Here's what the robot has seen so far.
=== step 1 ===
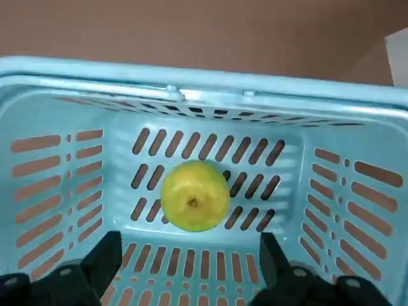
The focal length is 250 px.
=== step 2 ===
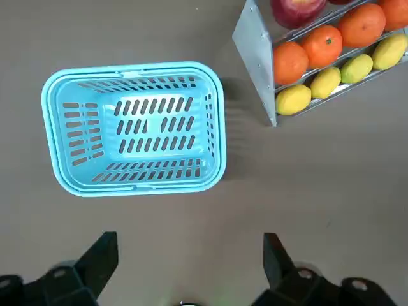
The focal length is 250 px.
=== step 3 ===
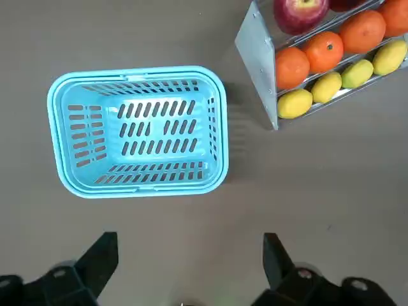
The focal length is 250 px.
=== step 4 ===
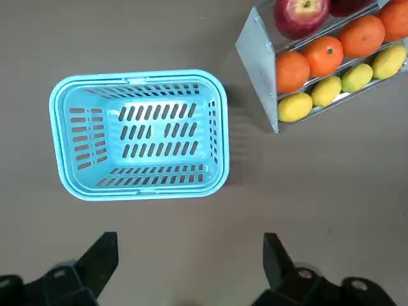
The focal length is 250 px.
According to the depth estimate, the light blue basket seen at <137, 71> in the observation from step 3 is 433 mm from the camera.
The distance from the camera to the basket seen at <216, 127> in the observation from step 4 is 486 mm.
